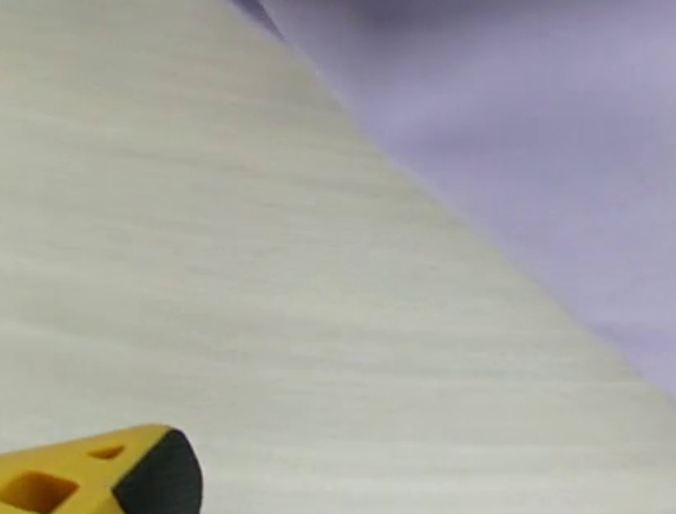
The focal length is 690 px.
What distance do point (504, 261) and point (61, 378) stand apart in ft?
0.48

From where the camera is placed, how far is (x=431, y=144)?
0.635 ft

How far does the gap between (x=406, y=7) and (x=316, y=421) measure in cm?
12.9

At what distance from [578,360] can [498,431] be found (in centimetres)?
3.6

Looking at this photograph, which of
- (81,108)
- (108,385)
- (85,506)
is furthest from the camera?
(108,385)

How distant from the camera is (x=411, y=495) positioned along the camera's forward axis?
0.23 m

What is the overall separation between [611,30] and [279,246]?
11.8 cm

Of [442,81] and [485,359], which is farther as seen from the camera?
[485,359]

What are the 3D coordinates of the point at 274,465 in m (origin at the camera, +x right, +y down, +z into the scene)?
(-0.023, 0.070, 0.221)

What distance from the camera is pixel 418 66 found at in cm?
18.7

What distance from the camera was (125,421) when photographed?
212mm

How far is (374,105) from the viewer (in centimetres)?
18.9

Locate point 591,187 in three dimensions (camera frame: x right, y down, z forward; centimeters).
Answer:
(7.8, -2.1, 20.1)

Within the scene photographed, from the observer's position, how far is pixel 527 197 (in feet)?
0.66

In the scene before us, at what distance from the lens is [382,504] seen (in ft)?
0.75

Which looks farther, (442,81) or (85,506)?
(442,81)

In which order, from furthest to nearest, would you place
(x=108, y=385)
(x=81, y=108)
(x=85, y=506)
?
(x=108, y=385), (x=81, y=108), (x=85, y=506)

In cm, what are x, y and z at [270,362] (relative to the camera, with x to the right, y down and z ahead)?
(-2.1, 3.2, 20.9)

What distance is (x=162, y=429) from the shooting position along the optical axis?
0.10 metres

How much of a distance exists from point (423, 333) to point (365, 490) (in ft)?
0.20

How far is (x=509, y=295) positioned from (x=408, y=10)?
0.09 metres

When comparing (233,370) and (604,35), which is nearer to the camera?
(604,35)

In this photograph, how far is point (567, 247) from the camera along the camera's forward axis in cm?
20.6
